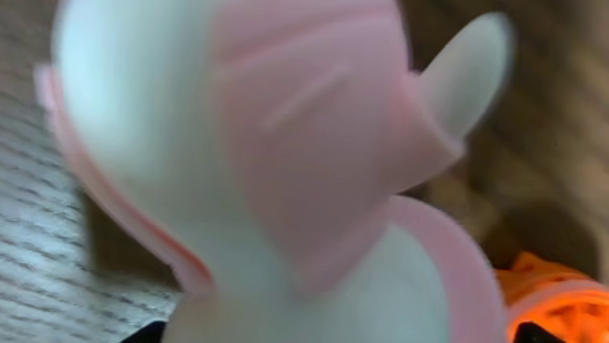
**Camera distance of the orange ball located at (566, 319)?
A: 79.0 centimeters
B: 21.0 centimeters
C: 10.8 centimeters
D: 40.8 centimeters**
C

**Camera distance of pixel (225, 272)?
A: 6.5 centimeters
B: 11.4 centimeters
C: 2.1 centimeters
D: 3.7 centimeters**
A

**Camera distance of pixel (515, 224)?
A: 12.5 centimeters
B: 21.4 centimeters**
A

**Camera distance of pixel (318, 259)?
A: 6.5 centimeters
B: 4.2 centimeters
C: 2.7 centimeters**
A

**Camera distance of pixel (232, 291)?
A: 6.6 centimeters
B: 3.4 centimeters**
A

